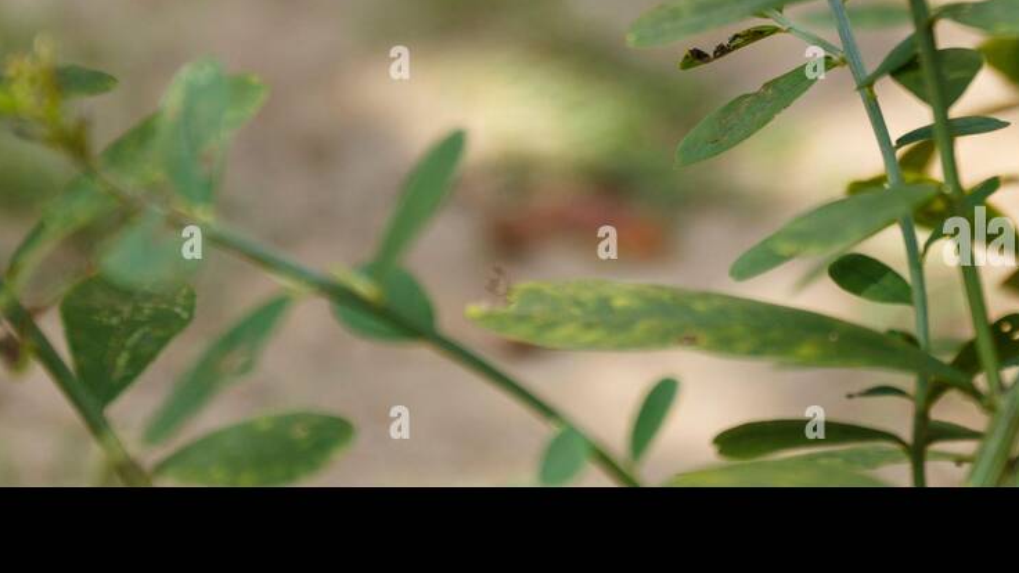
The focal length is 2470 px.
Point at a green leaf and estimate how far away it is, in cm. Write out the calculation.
Position in the image: (694, 327)
Edge pixels: (467, 309), (968, 384)
Size in pixels = sqrt((968 - 467)^2 + (384 - 309)^2) = 507 px
Physical size ≈ 9.4 cm
Depth = focal length * physical size / size in pixels = 2470 * 9.4 / 507 = 45.8 cm
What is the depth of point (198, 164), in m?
0.423
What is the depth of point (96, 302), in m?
0.495
